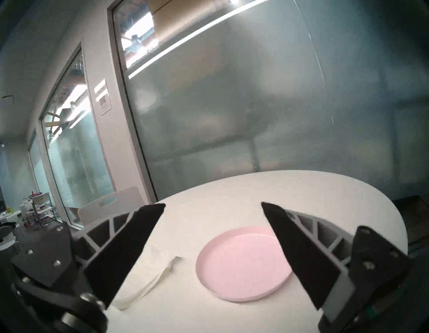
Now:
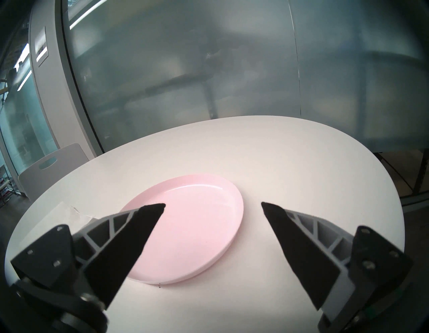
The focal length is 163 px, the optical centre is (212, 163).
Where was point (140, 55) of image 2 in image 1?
[193, 116]
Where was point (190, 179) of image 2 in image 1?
[249, 227]
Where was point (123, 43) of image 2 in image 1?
[179, 106]
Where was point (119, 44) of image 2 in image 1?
[176, 107]
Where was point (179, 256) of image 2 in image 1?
[248, 283]
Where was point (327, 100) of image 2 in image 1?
[362, 147]
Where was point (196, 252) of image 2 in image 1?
[261, 281]
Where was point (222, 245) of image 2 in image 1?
[279, 277]
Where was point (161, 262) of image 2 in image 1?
[235, 286]
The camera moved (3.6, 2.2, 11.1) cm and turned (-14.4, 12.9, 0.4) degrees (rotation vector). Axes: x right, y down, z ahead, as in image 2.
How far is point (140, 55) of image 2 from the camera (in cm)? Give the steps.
Same point in image 1: (193, 116)
Lens distortion: too large to triangulate
Depth by eye ≈ 80.3 cm
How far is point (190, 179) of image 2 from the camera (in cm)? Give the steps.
Same point in image 1: (249, 227)
Lens distortion: small
Without the rotation = (249, 227) rotated by (14.4, -12.9, -0.4) degrees = (211, 182)
Disparity in x = 211 - 190 = 21 px
Pixels from centre = 211 - 212 = -1 px
Depth = (focal length * move right - pixels from centre * move ahead) / disparity = (163 * 3.6 - (-1) * 11.1) / 21 = (586.8 - (-11.1)) / 21 = 597.9 / 21 = 28.5 cm
